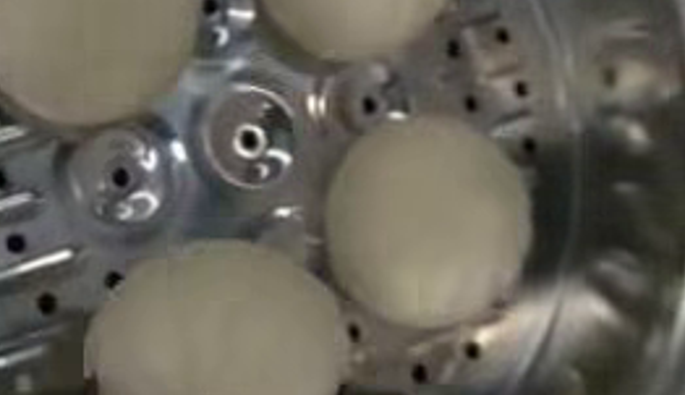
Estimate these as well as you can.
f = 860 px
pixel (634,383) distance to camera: 0.296 metres.
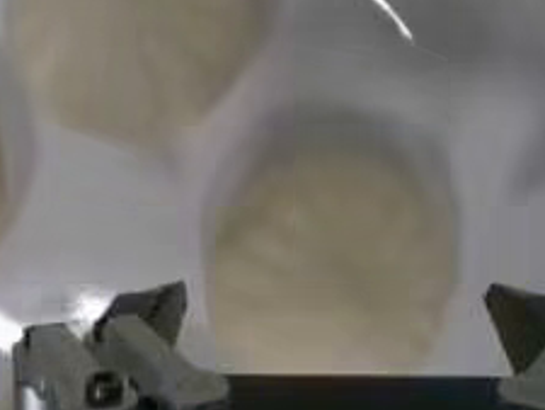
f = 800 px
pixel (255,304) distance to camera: 0.278 metres.
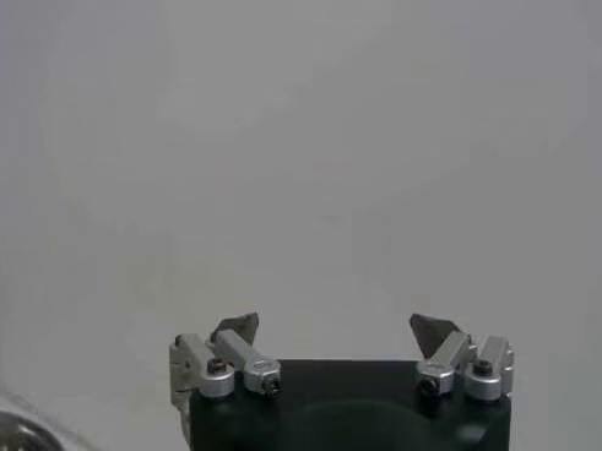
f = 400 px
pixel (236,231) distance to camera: 0.531 metres.
